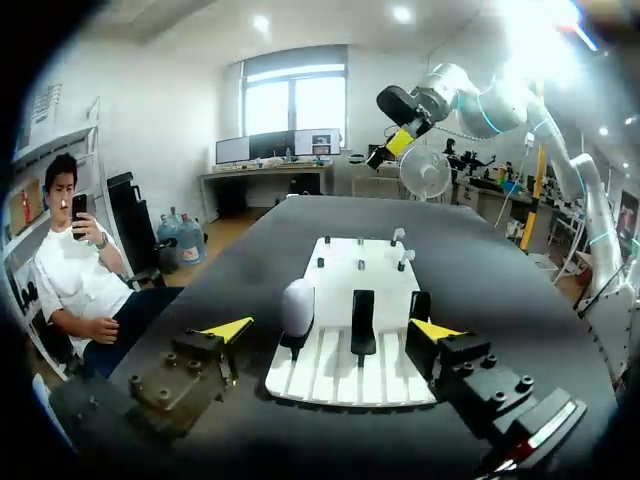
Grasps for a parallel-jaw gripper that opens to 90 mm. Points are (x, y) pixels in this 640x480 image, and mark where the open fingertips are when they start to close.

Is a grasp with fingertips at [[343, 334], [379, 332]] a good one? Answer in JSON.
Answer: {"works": true}

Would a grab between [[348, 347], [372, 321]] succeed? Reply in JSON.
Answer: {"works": false, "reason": "too_narrow"}

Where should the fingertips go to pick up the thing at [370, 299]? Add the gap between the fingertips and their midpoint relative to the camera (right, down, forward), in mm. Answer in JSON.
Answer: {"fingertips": [[339, 333], [383, 334]], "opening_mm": 42, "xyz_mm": [30, 85, 186]}

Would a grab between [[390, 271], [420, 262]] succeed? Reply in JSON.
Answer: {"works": true}

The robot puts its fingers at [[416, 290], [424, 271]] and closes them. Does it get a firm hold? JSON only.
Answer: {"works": false, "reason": "misses"}

